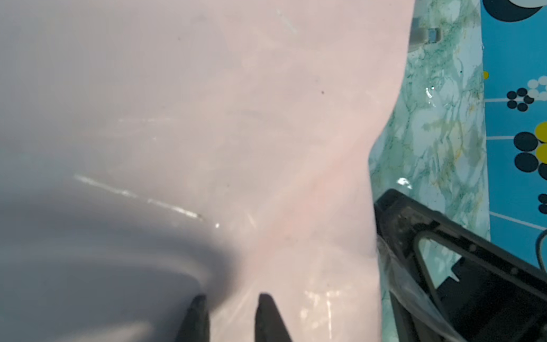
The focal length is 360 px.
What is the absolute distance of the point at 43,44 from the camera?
57mm

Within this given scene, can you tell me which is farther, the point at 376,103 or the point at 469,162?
the point at 469,162

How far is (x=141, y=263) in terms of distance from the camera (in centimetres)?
8.6

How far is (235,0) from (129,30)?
0.086 feet

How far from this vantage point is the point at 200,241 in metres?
0.093

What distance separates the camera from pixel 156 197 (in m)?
0.082

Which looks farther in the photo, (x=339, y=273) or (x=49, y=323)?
(x=339, y=273)

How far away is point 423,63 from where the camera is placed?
37.7 centimetres

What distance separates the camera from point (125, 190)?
7.7 cm

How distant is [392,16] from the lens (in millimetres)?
104

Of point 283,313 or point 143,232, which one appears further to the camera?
point 283,313

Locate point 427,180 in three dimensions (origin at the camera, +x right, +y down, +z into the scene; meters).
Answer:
(0.159, 0.006, 0.402)

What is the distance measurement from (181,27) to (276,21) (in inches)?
1.02

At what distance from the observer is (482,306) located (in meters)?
0.166

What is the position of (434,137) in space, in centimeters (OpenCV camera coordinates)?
(17.1, -3.7, 40.8)

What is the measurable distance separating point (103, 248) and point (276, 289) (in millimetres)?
57

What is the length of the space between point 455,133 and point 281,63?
1.387 feet

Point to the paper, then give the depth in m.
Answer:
(111, 62), 0.066 m
